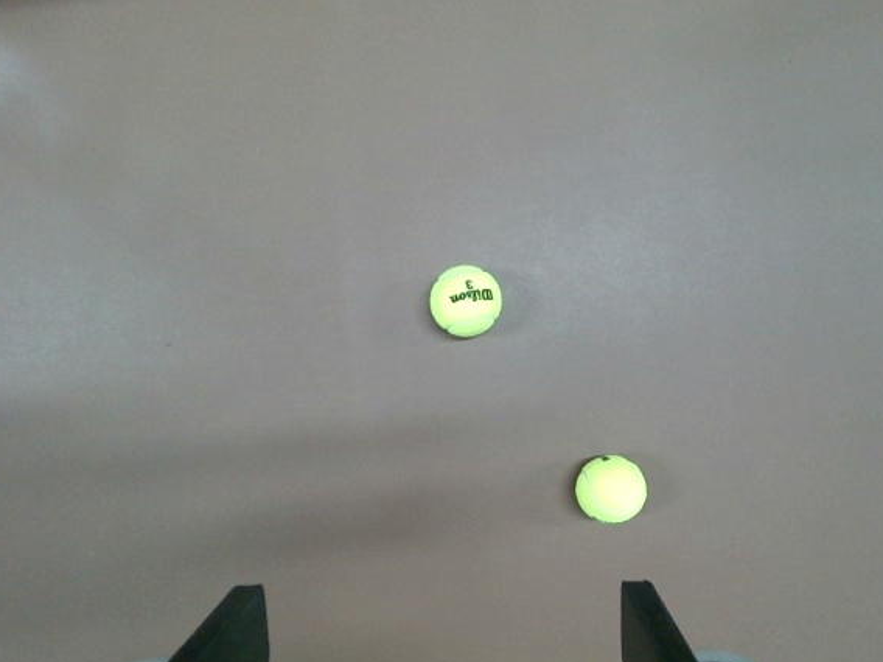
Tool tip moves 0.7 m along its heading. Still short of the printed logo near column 467, row 302 afterwards?
Answer: No
